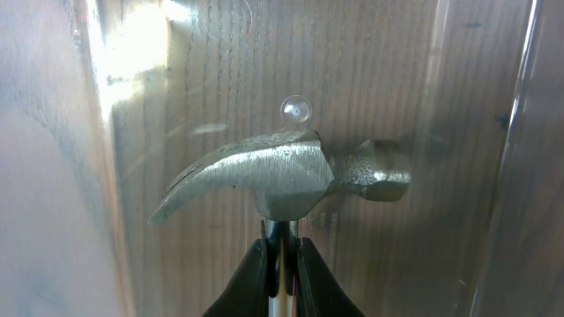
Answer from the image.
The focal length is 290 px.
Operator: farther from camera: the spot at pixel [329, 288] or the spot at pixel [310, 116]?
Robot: The spot at pixel [310, 116].
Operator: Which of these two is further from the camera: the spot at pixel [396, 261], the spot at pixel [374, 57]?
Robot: The spot at pixel [396, 261].
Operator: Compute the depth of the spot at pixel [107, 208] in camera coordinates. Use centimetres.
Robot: Approximately 12.9 cm.
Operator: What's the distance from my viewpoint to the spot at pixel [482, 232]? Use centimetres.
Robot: Approximately 12.2 cm.
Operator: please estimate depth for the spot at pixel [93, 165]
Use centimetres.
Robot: Approximately 12.4 cm.
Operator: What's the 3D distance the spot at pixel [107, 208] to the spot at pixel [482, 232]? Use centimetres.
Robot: Approximately 16.7 cm.
